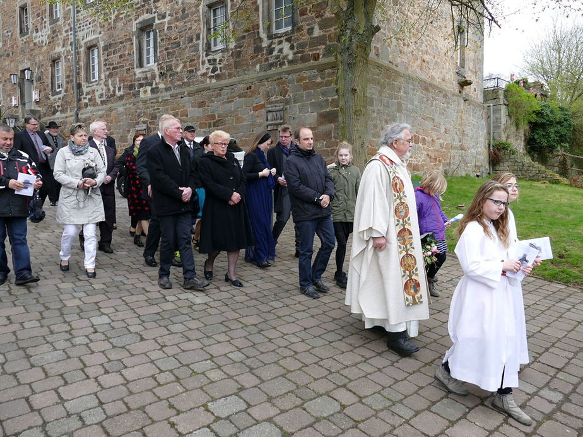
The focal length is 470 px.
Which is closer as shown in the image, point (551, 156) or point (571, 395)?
point (571, 395)

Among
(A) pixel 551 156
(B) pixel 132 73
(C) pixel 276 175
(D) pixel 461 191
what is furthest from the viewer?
(A) pixel 551 156

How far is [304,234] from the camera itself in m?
5.51

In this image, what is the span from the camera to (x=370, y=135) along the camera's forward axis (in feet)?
41.5

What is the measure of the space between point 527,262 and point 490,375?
30.8 inches

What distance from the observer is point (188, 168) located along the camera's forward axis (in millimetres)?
5680

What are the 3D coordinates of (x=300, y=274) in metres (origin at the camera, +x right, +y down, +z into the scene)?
(0.10, 0.68, 5.63)

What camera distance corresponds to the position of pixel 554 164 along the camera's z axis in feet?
73.4

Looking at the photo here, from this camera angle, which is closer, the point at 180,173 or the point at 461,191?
the point at 180,173

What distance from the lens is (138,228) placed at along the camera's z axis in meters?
7.94

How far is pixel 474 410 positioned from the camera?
3.15m

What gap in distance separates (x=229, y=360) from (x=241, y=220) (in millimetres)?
2352

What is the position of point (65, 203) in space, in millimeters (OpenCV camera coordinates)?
(-2867, -184, 5930)

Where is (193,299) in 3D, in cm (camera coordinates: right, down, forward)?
(-111, 92, 529)

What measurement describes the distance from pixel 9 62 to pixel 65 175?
2456cm

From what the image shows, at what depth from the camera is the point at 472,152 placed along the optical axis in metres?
19.4

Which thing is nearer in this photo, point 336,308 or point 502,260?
point 502,260

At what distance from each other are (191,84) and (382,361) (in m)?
13.7

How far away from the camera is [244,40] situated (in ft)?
45.8

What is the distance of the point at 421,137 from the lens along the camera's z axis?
1527 cm

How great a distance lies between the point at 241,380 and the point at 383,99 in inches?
435

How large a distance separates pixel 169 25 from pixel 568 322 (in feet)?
50.7

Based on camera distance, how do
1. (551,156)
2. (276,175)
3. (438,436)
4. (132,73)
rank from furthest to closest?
(551,156) > (132,73) > (276,175) > (438,436)
